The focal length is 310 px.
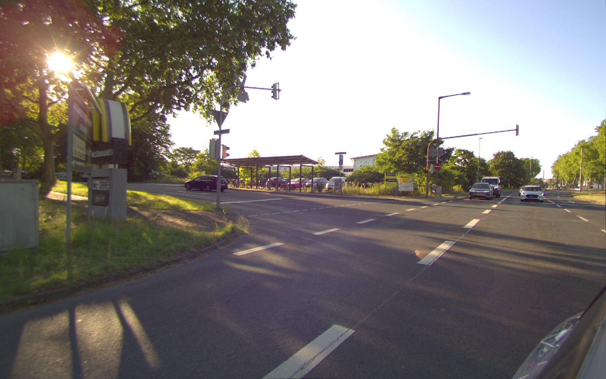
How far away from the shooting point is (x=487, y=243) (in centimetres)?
775

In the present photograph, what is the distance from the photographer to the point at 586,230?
9959 mm

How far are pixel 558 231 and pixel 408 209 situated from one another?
668 cm

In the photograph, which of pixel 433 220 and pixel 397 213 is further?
pixel 397 213

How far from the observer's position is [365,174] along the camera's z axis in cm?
4700

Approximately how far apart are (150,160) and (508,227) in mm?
50539

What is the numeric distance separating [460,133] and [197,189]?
24396 mm

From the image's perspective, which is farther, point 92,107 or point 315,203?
point 315,203

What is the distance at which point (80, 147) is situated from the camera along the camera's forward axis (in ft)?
21.4

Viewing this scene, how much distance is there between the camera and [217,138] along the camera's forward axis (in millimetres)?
13762

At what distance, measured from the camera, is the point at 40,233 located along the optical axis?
640 centimetres

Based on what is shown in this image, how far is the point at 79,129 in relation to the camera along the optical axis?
6352 mm

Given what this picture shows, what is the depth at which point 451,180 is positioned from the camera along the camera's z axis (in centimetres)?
4352

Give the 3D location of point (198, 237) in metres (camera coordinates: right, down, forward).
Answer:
(-2.31, 1.13, 7.16)

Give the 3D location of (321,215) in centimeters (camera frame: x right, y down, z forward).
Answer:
(96, 120, 1321)

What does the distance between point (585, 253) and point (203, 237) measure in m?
8.28

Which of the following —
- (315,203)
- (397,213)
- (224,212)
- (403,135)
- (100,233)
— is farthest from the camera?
(403,135)

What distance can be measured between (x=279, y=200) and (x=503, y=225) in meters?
12.7

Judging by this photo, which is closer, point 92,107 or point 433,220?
point 92,107

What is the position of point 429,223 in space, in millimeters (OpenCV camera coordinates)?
(4695, 1287, 11239)

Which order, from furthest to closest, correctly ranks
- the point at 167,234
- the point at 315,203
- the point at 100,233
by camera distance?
the point at 315,203 > the point at 167,234 > the point at 100,233

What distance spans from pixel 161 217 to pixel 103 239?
4576 mm

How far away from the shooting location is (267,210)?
14.8 m
